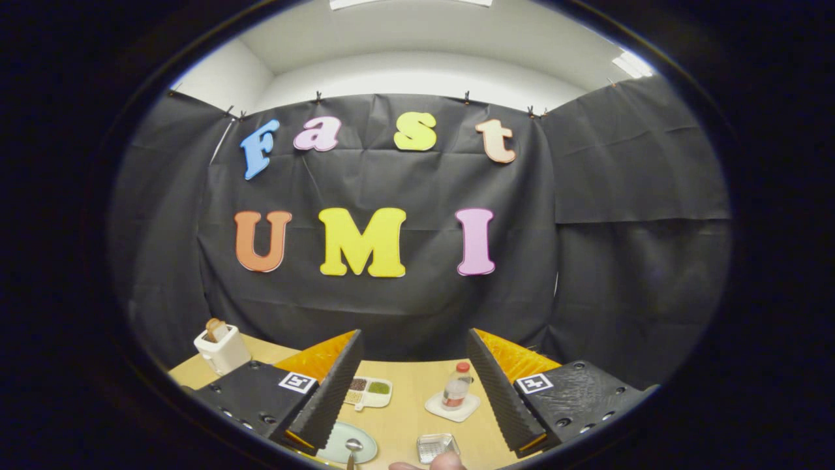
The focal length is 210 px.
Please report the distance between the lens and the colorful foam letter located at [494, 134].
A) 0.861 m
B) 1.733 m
A
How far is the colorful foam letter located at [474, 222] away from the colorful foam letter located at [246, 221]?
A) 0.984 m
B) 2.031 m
A
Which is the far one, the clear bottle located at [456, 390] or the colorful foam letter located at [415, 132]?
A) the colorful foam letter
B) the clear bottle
A
